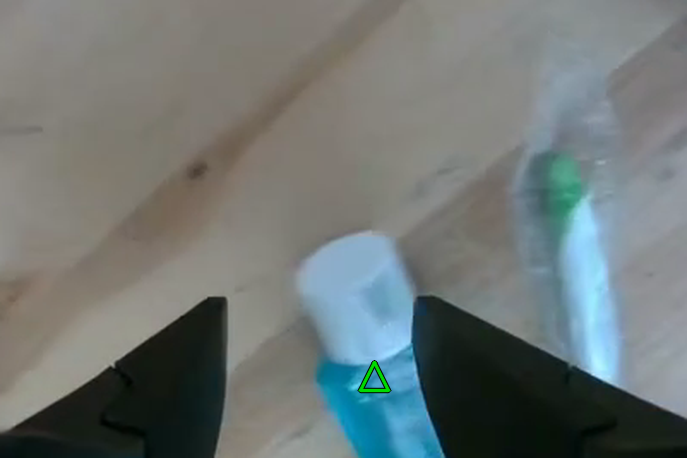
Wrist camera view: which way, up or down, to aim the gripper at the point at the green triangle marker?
Down
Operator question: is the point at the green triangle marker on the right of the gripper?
Yes
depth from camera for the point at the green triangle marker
133 mm
